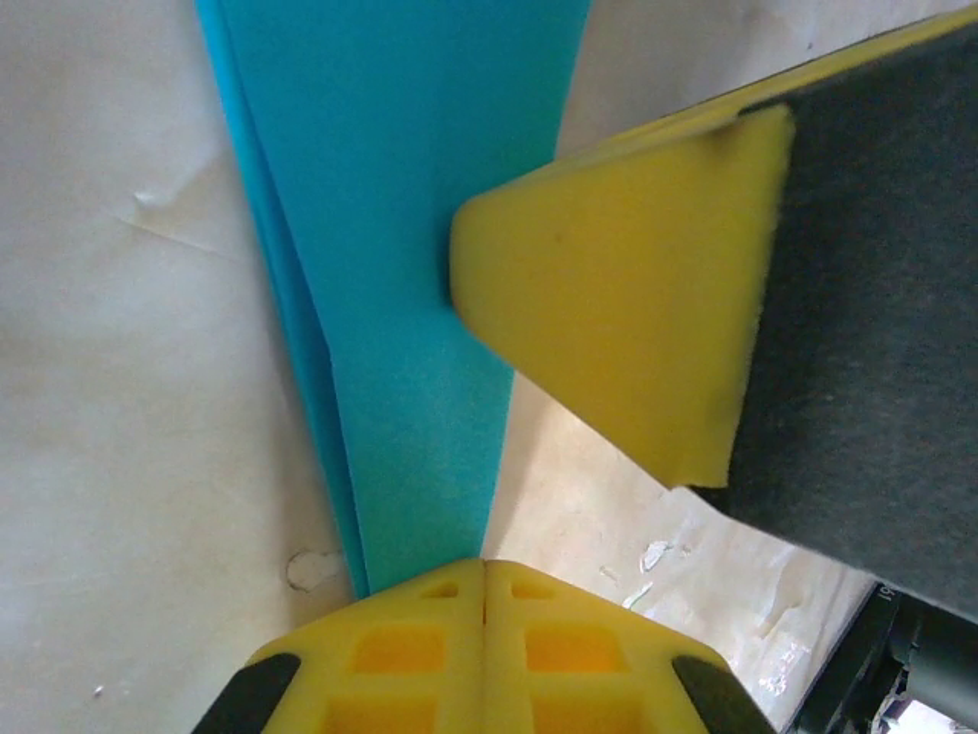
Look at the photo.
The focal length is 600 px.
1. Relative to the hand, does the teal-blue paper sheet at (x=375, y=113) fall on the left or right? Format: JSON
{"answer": "left"}
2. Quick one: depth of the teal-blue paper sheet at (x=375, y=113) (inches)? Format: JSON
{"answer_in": 2.5}
